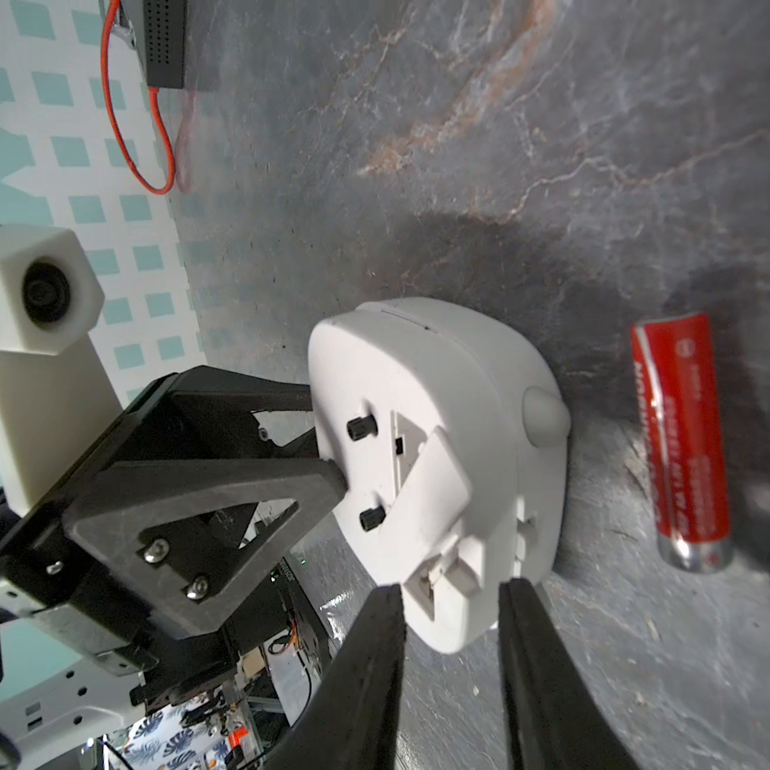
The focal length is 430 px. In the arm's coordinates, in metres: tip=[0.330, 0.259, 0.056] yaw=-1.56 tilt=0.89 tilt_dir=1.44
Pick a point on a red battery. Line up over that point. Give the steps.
Red battery: at (675, 367)
Where the gripper would land: (580, 525)
Error right in the image: about 0.024 m
Error up in the image: about 0.054 m
Image right, in the arm's axes = (cos(yaw), sin(yaw)) = (cos(-1.56), sin(-1.56)) = (0.011, -1.000)
Image up, in the arm's axes = (-sin(yaw), cos(yaw)) = (1.000, 0.011)
Move = error right * image right + error up * image up = 0.024 * (0.011, -1.000) + 0.054 * (1.000, 0.011) = (0.054, -0.023) m
Target = tip + move = (0.330, 0.259) + (0.054, -0.023) = (0.384, 0.236) m
Length of the move = sqrt(0.054^2 + (-0.023)^2) = 0.059 m
Lined up to begin with (within 0.02 m)? 0.059 >= 0.02, so no
